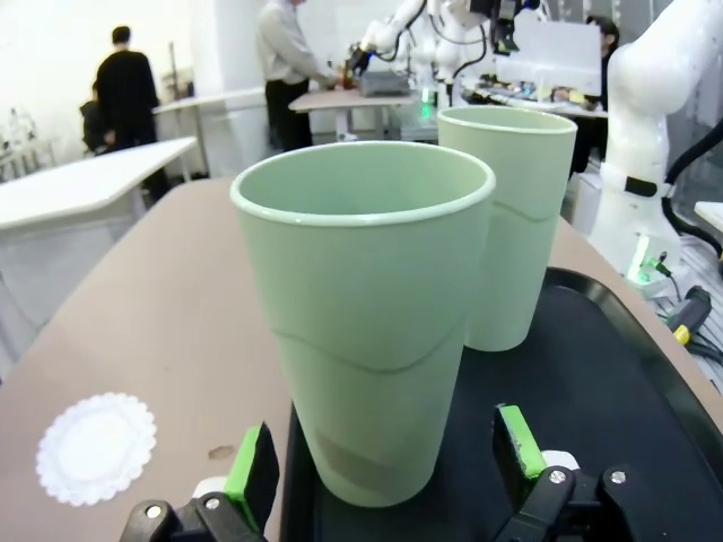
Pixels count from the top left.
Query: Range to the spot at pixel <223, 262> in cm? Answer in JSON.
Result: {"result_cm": 42.9}
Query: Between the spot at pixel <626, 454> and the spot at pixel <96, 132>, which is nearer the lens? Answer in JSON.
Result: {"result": "spot at pixel <626, 454>"}
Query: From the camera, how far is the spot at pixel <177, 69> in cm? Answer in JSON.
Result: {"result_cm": 326.8}
